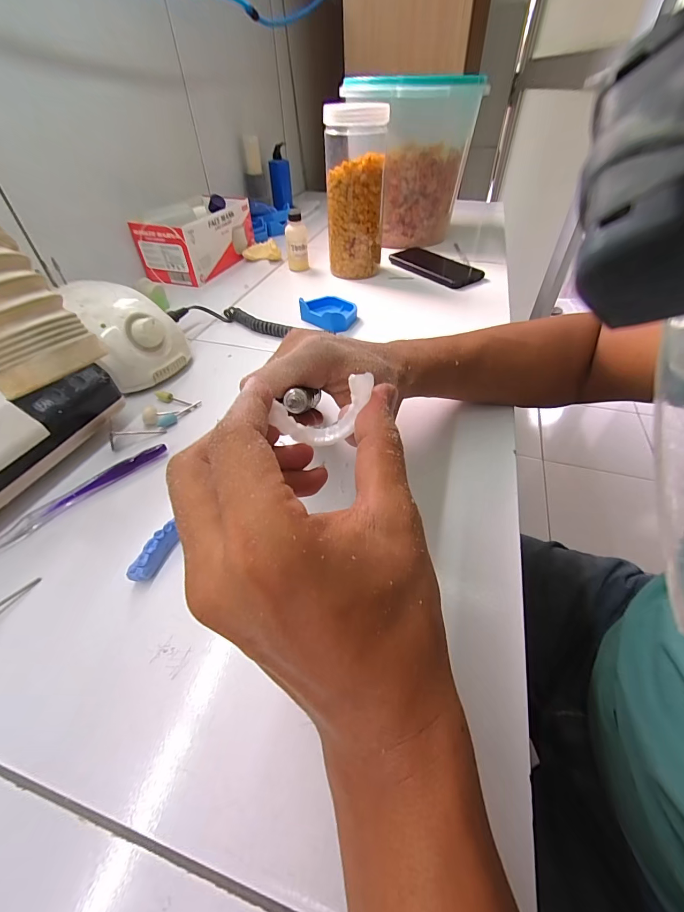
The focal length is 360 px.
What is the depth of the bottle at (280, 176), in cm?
86.7
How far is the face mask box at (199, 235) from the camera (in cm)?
63.5
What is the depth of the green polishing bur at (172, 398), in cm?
37.5
